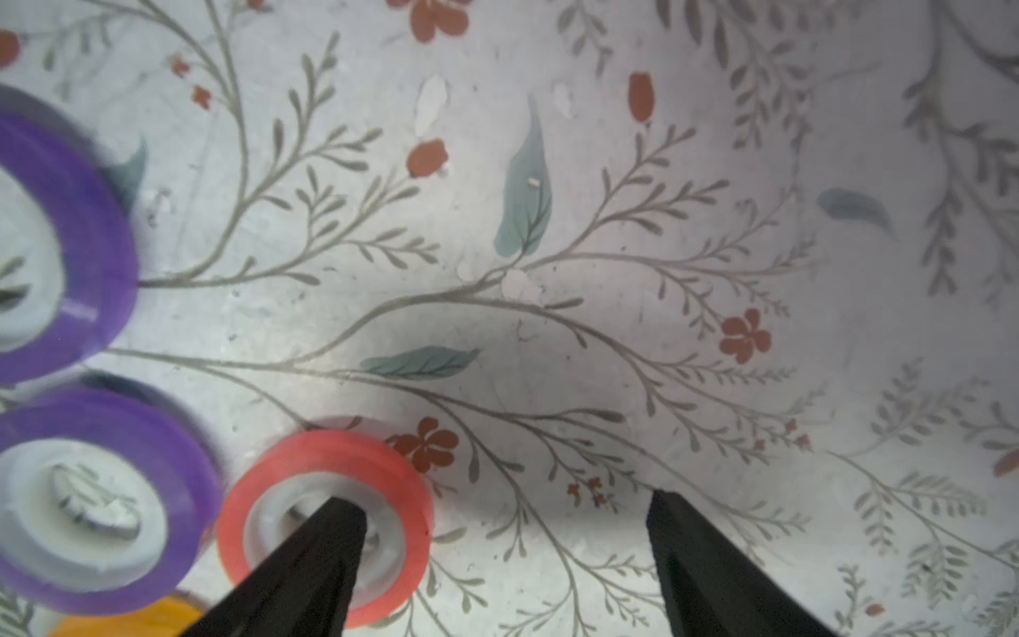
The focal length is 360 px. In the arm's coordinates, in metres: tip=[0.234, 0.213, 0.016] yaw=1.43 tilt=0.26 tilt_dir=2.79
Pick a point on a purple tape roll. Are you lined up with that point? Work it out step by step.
Purple tape roll: at (90, 436)
Going straight down, the gripper lands at: (506, 496)
Offset right in the image: about -0.098 m
Offset up in the image: about 0.026 m
Image right, in the arm's axes = (cos(yaw), sin(yaw)) = (cos(1.43), sin(1.43)) = (0.140, 0.990)
Image up, in the arm's axes = (-sin(yaw), cos(yaw)) = (-0.990, 0.140)
Move = offset right * image right + offset up * image up = -0.098 * (0.140, 0.990) + 0.026 * (-0.990, 0.140) = (-0.039, -0.093) m
Goal = tip + move = (0.234, 0.213) + (-0.039, -0.093) = (0.195, 0.120) m
Length of the move = sqrt((-0.039)^2 + (-0.093)^2) = 0.101 m
Lined up (within 0.02 m)? 0.101 >= 0.02, so no
